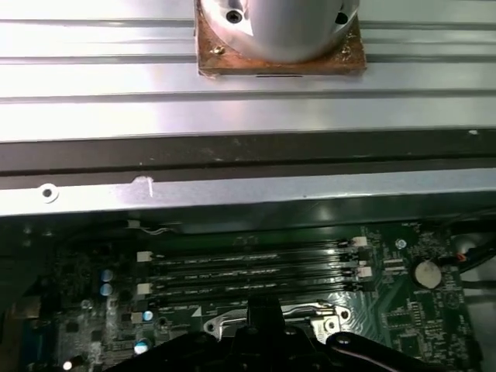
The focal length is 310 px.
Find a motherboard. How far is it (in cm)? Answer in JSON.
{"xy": [140, 291], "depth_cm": 19.3}
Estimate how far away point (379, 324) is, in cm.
21.8
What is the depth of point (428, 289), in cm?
22.7
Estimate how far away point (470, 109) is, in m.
0.293
